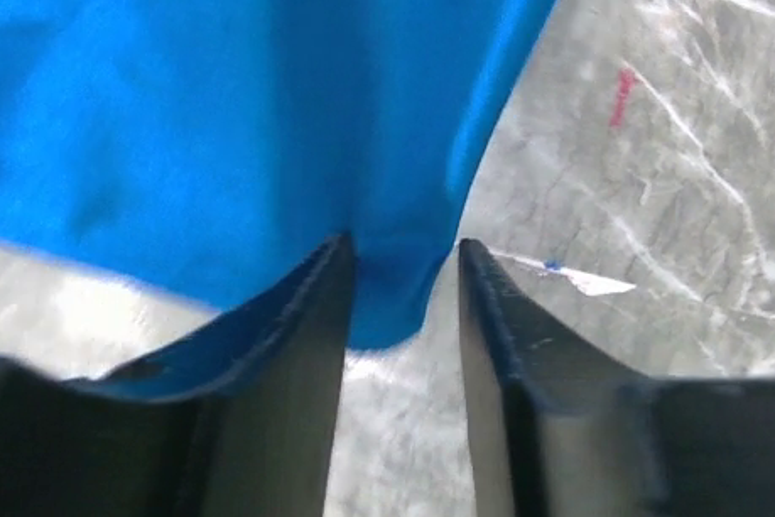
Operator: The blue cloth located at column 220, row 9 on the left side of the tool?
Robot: Yes.
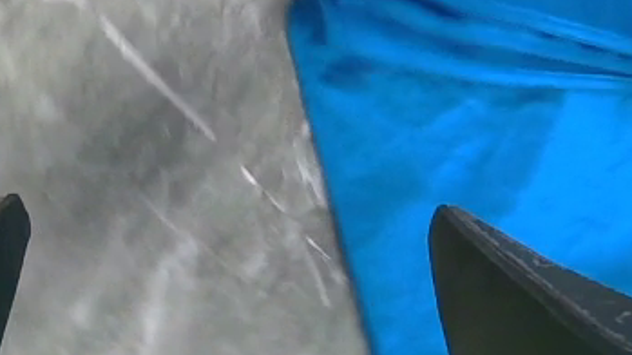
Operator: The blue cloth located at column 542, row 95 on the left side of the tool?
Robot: No.
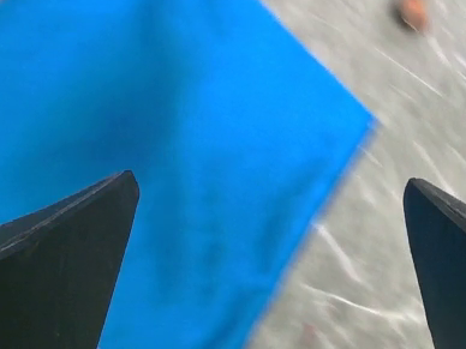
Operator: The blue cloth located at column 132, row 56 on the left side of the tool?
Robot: Yes.
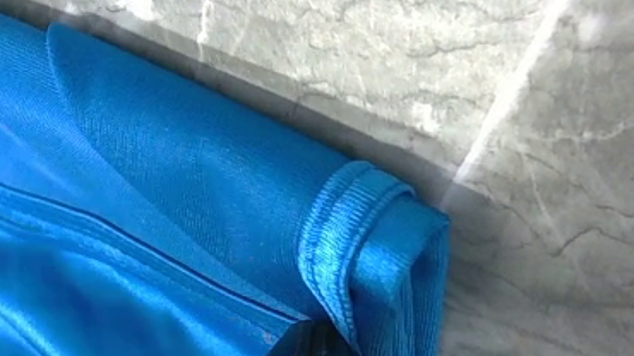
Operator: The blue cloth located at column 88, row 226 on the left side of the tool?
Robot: Yes.
